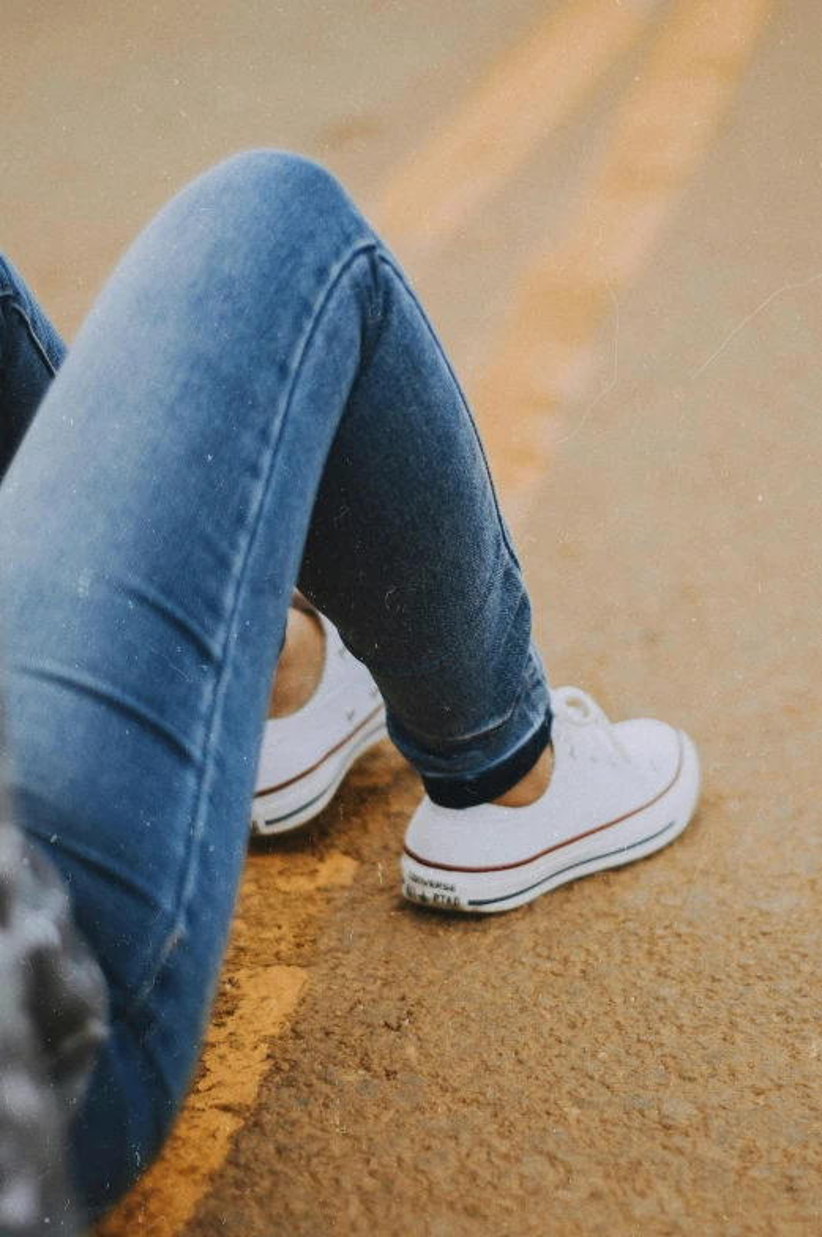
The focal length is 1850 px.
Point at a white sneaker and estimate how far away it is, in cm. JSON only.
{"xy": [567, 821], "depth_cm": 142.6}
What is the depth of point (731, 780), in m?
1.567
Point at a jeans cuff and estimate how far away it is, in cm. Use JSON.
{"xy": [493, 775], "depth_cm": 137.6}
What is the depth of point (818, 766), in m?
1.567
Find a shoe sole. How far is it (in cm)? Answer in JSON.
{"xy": [562, 857], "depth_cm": 143.3}
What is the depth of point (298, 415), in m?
1.023
